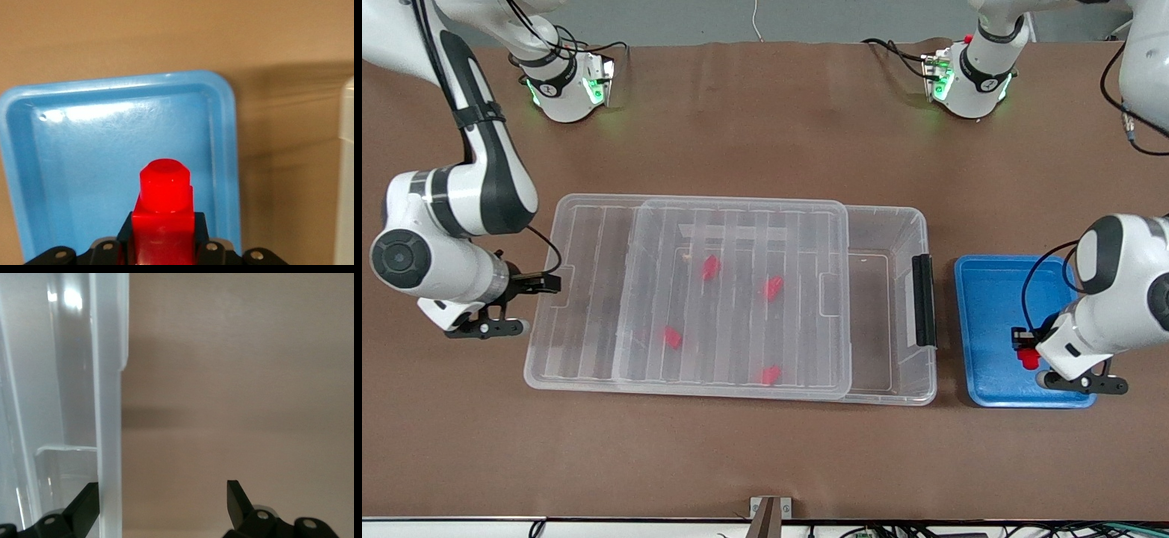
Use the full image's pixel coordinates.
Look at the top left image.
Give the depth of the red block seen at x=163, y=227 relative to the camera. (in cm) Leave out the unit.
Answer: 12.8
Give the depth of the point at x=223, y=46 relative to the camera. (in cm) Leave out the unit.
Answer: 29.1
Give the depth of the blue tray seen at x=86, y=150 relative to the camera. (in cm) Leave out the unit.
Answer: 31.6
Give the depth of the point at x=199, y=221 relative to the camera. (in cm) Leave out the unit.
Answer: 14.4
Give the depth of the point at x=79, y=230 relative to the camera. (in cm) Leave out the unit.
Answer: 33.5
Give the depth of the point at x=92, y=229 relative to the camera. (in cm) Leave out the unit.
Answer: 33.4
